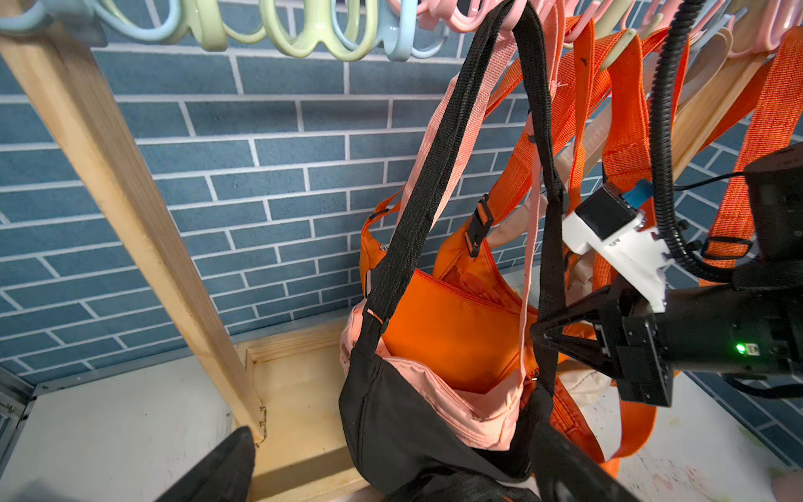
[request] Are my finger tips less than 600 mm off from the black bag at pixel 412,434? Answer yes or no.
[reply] yes
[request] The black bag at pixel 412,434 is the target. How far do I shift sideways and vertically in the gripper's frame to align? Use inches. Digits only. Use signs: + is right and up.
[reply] [0.8, -7.7]
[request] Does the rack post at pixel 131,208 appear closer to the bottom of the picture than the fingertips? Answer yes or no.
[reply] no
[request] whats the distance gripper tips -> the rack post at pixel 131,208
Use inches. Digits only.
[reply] 8.1
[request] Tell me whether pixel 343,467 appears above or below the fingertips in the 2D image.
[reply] below
